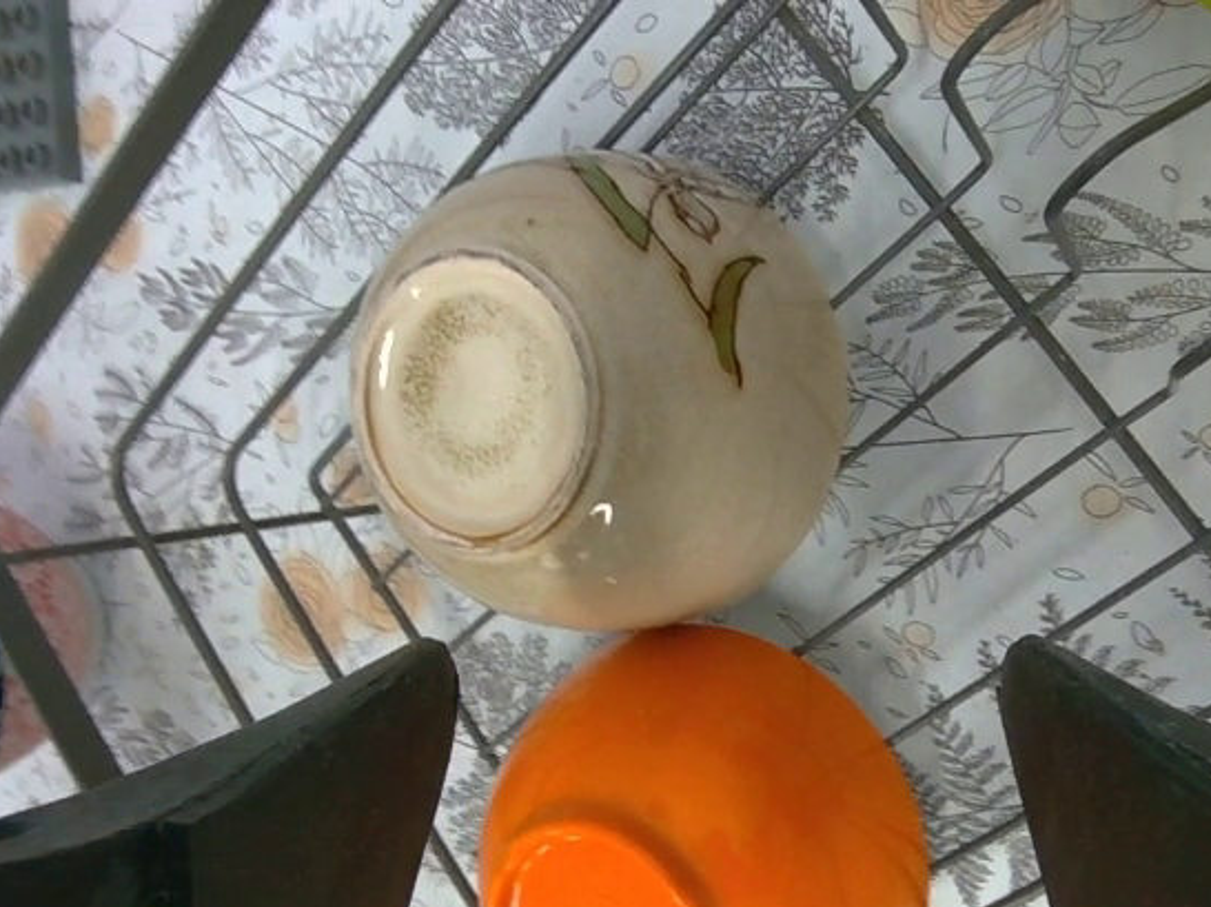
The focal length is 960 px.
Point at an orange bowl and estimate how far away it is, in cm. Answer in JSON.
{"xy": [699, 832], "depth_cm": 19.8}
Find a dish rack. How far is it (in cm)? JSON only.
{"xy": [27, 331], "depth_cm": 20.5}
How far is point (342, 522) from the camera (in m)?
0.32
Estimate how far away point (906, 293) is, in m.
0.24
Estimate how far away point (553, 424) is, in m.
0.18
